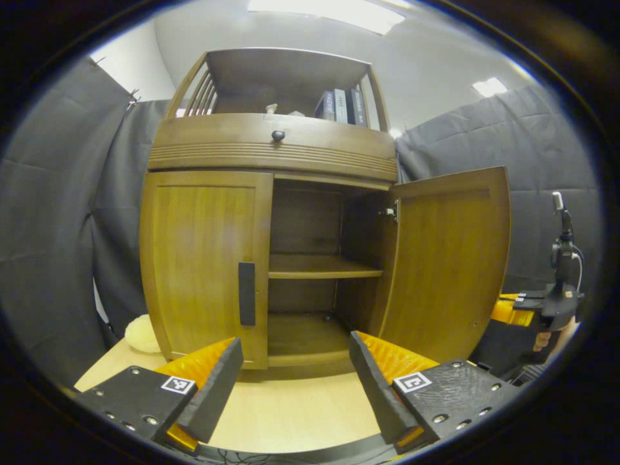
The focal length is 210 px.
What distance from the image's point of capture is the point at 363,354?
11.0cm

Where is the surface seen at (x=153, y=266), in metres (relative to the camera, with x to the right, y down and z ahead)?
(-0.346, 0.085, 0.357)

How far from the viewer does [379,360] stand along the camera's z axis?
101 millimetres

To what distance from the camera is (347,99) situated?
0.564 meters

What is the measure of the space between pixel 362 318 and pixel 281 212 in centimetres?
57.9

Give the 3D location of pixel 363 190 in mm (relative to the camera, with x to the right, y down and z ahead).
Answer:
(164, -143, 599)

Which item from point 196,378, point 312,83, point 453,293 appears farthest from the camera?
point 312,83

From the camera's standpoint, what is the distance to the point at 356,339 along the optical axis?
5.27 inches

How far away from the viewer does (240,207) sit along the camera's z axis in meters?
0.412

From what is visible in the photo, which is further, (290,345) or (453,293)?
(290,345)

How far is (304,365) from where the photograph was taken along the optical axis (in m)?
0.544

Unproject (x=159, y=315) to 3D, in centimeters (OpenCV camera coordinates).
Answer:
(-36.1, 22.9, 36.2)

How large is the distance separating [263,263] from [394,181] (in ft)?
1.389

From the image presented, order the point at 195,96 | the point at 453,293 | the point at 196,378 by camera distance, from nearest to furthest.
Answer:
the point at 196,378
the point at 453,293
the point at 195,96

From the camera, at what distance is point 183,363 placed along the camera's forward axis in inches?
3.35

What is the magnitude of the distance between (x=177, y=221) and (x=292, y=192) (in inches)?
22.63

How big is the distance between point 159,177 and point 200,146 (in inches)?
4.87

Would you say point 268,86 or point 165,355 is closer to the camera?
point 165,355

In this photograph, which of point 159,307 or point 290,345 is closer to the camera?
point 159,307

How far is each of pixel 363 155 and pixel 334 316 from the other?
2.456 ft

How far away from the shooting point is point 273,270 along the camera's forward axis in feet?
1.600

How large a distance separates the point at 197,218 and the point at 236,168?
15.6 centimetres

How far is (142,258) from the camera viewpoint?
13.69 inches
